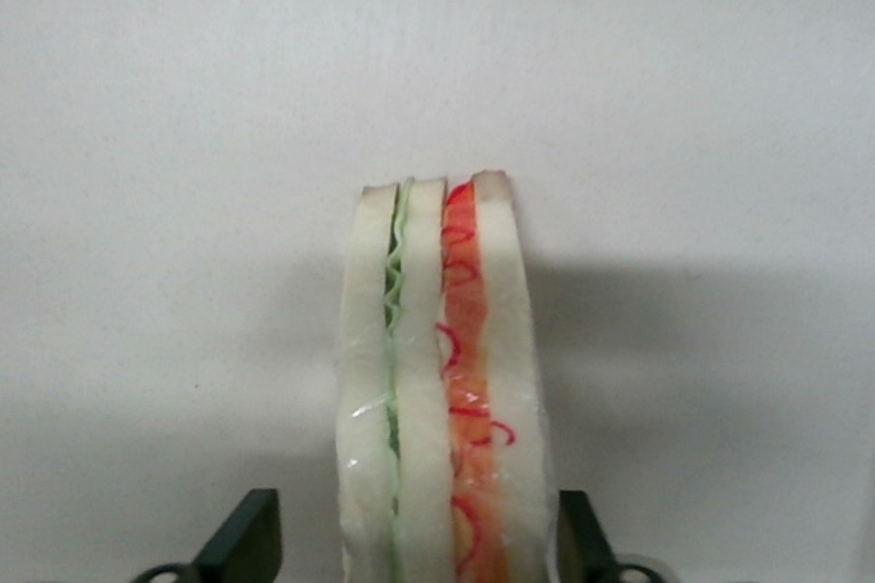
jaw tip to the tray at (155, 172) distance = 13.2cm
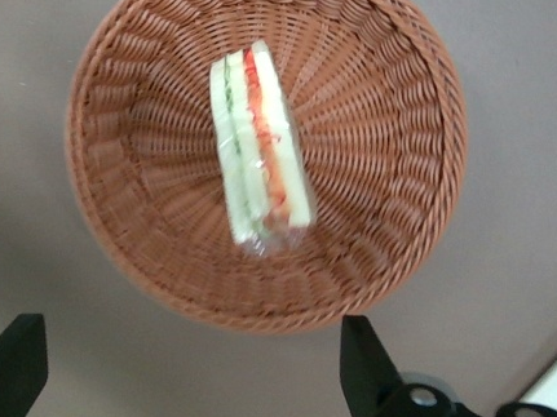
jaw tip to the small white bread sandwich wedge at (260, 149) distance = 16.8cm
